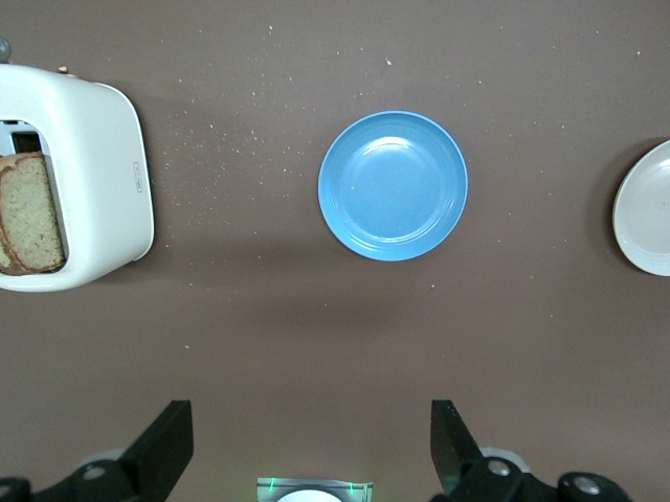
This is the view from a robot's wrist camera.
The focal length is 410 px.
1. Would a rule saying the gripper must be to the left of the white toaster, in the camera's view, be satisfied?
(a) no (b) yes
a
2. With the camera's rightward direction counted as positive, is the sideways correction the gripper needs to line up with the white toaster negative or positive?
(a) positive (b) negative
b
